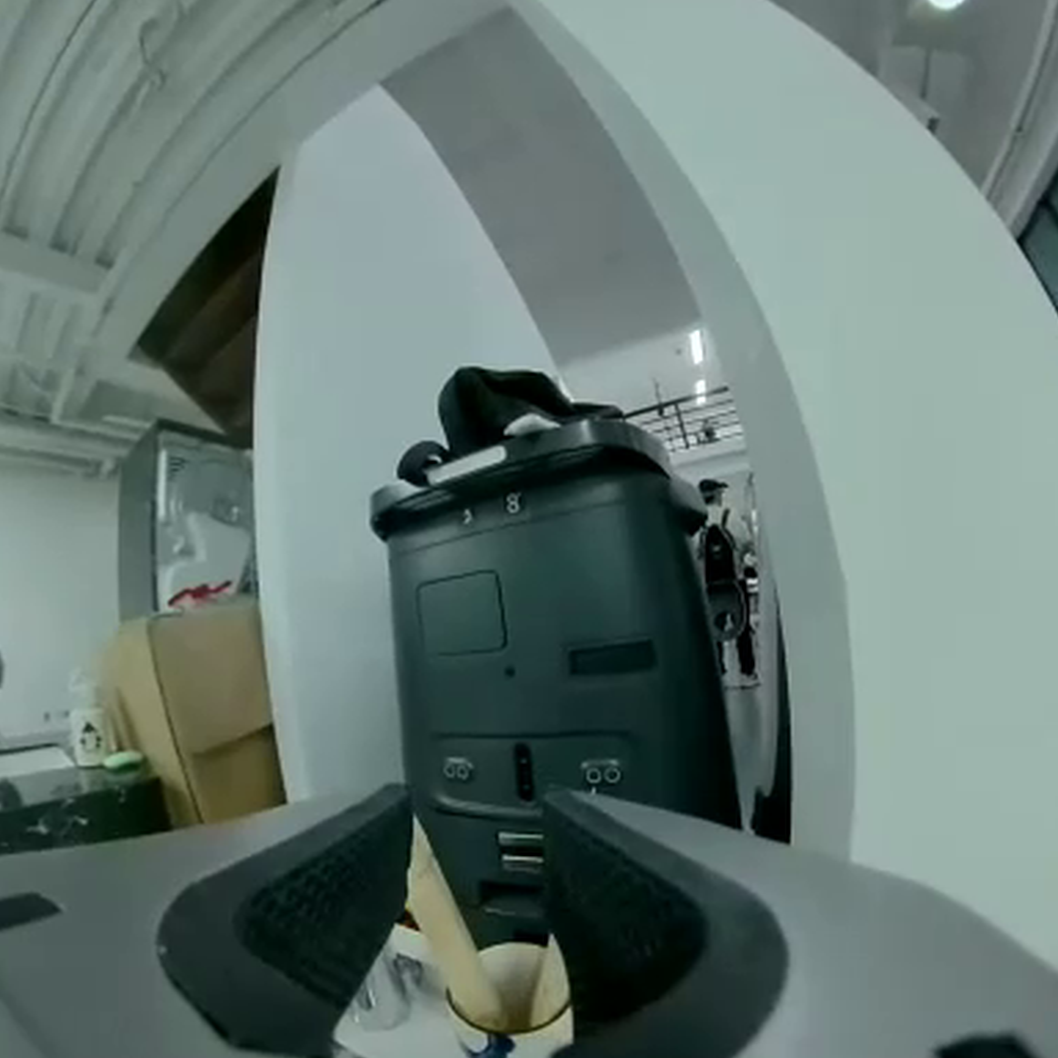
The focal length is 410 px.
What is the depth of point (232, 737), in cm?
70.7
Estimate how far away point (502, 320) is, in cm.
217.1
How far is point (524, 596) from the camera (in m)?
0.596
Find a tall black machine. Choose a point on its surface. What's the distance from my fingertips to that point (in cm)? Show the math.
Where the fingertips would meet: at (445, 775), depth ≈ 10.7 cm
Tall black machine: at (555, 624), depth ≈ 57.5 cm
Forward = object depth - fingertip depth = 57.5 - 10.7 = 46.8 cm
Right of the fingertips ≈ 12.4 cm
Down from the fingertips ≈ 0.9 cm
Distance = √(forward² + right² + down²) = √(46.8² + 12.4² + 0.9²) = 48.4 cm
